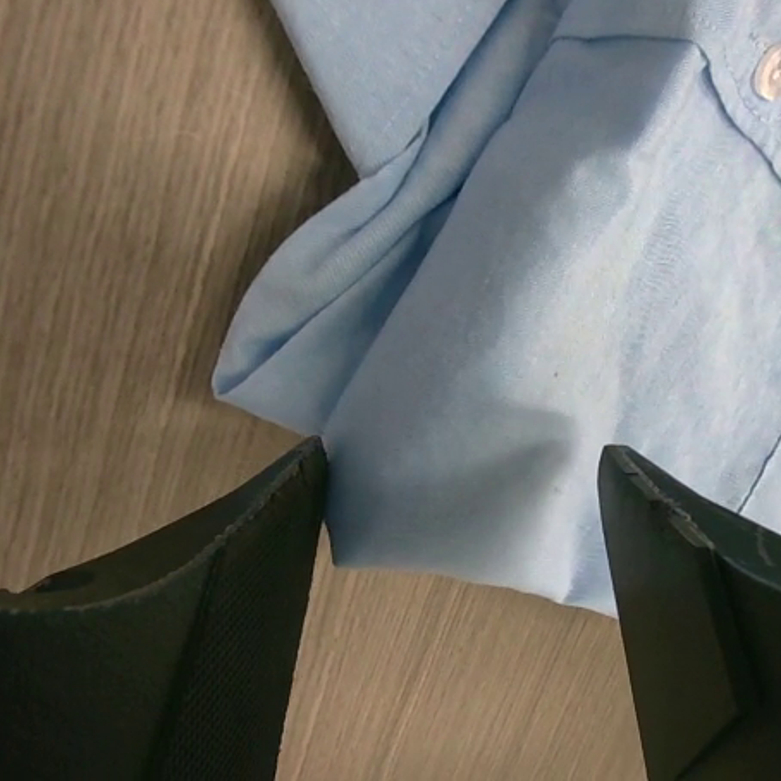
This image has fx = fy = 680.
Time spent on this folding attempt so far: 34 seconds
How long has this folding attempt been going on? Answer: It has been going on for 34 seconds.
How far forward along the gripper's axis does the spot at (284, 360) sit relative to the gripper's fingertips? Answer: 2 cm.
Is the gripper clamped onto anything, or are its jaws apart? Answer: Jaws apart, not clamped on anything
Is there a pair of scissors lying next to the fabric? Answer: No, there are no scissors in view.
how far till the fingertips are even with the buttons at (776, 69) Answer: 6 cm.
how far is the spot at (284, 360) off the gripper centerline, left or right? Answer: Left 4 cm.
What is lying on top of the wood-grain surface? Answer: A light blue shirt
